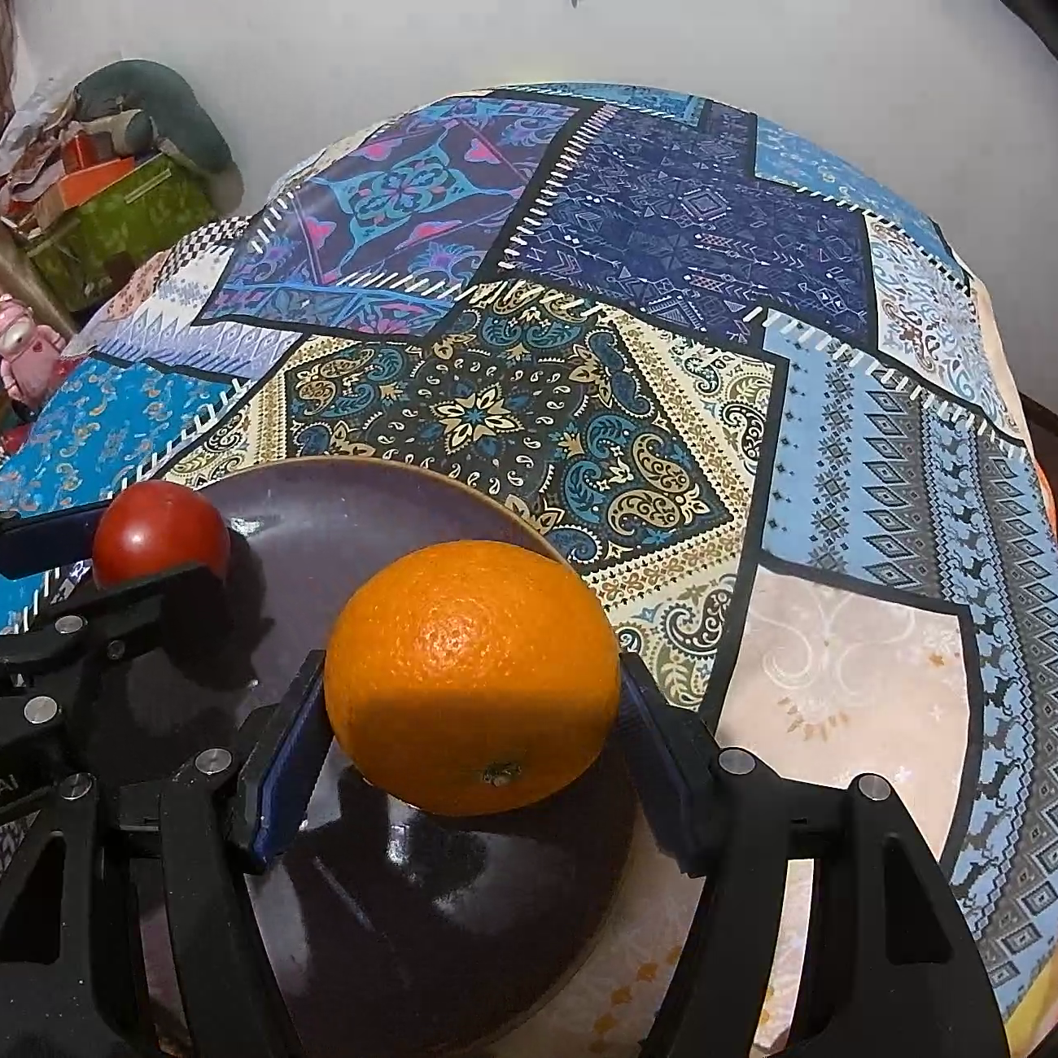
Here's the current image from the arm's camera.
Q1. If I drag the orange at (474, 674) straight toward the red tomato at (157, 526), which way does it move in the image, left or right?
A1. Left.

Q2. Would a leftward swipe starting at the red tomato at (157, 526), as seen by the camera, head toward the orange at (474, 674)?
A2. No.

